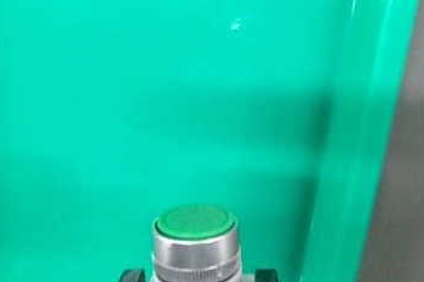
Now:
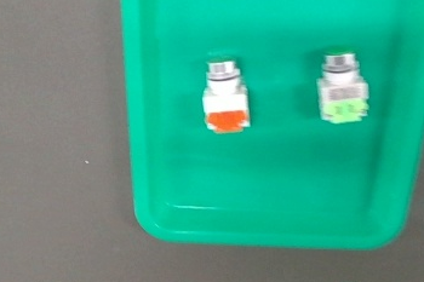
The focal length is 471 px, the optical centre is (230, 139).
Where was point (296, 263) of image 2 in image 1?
out of view
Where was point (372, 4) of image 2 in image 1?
[279, 81]
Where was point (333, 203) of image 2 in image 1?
out of view
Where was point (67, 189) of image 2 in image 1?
out of view
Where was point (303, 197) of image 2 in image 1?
out of view
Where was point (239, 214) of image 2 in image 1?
out of view
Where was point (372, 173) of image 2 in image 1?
out of view
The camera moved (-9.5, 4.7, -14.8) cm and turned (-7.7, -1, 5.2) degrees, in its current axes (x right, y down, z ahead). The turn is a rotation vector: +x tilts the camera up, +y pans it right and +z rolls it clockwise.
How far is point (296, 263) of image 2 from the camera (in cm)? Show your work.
Same point in image 1: out of view, so can't triangulate
Depth ≈ 51.7 cm
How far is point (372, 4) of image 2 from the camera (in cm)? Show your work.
Same point in image 1: (279, 81)
Lens distortion: small
Without the rotation = (279, 81) rotated by (7.7, 1, -5.2) degrees = (280, 10)
Shift in x = 280 - 372 = -92 px
Pixels from centre = 280 - 230 = 50 px
Depth = (focal length × move right - pixels from centre × move ahead) / shift = (471 × (-9.5) - 50 × (-14.8)) / (-92) = (-4474.5 - (-740)) / (-92) = -3734.5 / (-92) = 40.6 cm
